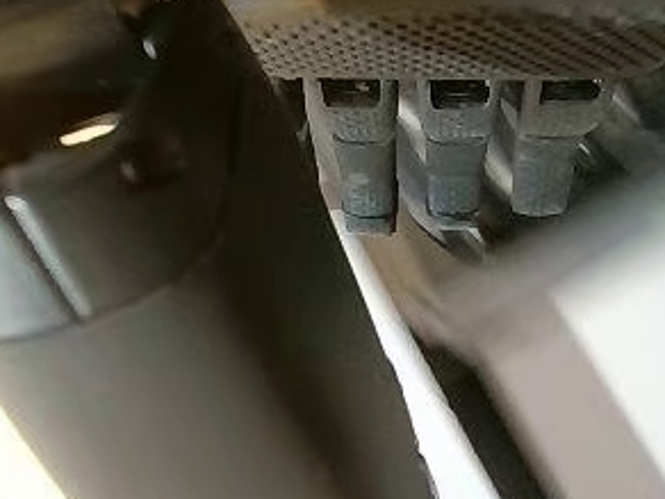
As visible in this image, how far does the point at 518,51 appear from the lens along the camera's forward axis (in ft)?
0.255

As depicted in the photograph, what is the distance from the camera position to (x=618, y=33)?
0.069 m

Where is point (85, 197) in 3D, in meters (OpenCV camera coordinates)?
(-0.016, -0.003, 0.048)

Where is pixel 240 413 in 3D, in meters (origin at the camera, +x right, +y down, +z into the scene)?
(-0.007, 0.013, 0.054)

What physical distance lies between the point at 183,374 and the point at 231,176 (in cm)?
1.5

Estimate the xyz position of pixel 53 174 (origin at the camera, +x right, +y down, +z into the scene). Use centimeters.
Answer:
(-1.7, -0.4, 4.7)

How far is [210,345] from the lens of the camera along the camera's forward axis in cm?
5.1

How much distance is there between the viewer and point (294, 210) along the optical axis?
5.8 cm

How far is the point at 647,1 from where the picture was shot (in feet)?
0.180

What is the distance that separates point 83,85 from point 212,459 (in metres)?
0.029

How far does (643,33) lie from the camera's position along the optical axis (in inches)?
2.66

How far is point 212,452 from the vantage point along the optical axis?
0.182 ft

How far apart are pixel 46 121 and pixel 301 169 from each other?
0.019m

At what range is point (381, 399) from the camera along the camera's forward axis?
0.064 metres

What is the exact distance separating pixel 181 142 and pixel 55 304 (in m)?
0.014

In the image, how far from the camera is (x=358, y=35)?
7.9 cm

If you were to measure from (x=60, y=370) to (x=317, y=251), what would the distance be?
21mm
